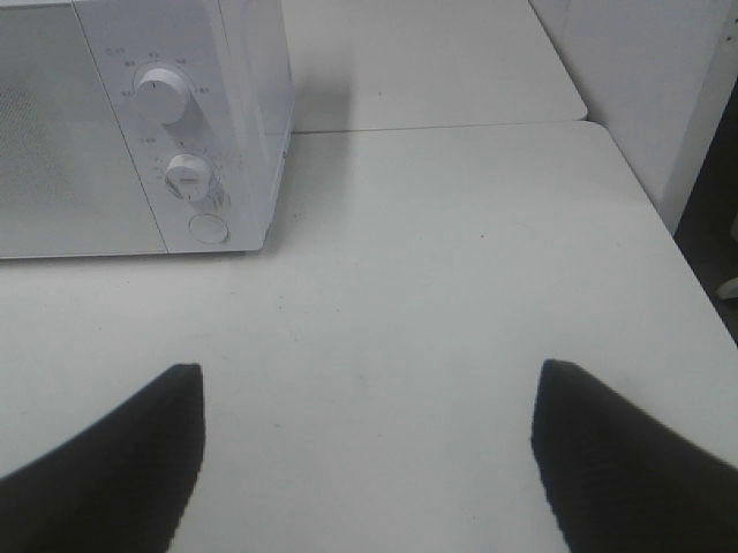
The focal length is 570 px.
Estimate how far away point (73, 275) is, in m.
0.57
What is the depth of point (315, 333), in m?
0.50
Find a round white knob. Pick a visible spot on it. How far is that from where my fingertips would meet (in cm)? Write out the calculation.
Where the fingertips would meet: at (369, 403), depth ≈ 12.0 cm
Round white knob: at (163, 97), depth ≈ 43.0 cm
Ahead = object depth − fingertip depth = 43.0 − 12.0 = 31.0 cm
Right of the fingertips ≈ -15.3 cm
Down from the fingertips ≈ -14.8 cm
Distance = √(ahead² + right² + down²) = √(31.0² + (-15.3)² + (-14.8)²) = 37.6 cm
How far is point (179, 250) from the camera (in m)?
0.56
